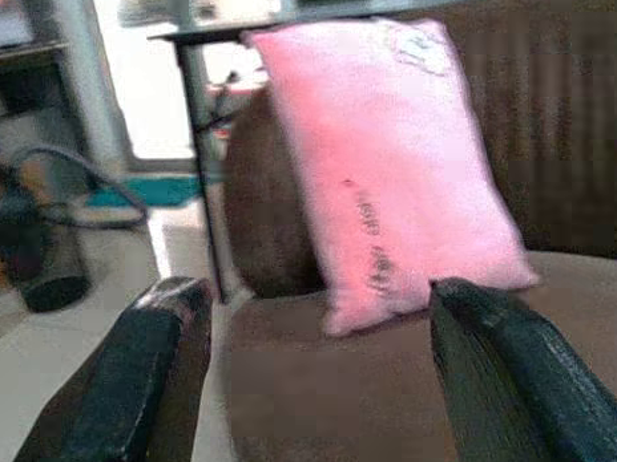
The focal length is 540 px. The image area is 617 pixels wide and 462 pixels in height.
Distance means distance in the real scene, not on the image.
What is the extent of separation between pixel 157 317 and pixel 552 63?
2.677 feet

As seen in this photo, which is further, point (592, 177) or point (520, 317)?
point (592, 177)

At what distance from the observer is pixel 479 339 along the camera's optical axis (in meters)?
0.081

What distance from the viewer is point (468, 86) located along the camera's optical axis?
0.798 meters

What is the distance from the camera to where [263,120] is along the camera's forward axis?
70.7 cm

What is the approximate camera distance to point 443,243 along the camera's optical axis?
60.6 cm

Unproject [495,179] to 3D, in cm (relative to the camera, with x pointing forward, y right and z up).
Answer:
(79.0, 26.8, 7.3)

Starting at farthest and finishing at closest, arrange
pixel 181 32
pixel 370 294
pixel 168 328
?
pixel 181 32
pixel 370 294
pixel 168 328

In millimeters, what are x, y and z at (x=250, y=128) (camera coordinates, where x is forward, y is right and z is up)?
(718, -77, 136)

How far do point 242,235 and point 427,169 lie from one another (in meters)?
0.253

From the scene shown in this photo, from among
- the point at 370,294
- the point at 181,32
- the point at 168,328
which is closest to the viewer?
the point at 168,328

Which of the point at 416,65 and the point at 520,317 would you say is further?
the point at 416,65

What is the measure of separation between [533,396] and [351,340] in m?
0.540

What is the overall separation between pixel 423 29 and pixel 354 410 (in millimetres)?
489

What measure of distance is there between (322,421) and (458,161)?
13.05 inches

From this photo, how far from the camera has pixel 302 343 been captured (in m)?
0.617

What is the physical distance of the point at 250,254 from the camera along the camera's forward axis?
2.363ft

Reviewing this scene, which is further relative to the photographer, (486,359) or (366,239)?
(366,239)

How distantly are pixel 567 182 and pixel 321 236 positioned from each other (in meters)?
0.369

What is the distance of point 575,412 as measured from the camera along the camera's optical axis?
0.063 m

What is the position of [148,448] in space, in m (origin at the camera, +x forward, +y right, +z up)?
(0.060, -0.018, -0.025)

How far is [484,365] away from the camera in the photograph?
0.078 m

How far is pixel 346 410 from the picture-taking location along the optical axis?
515 mm
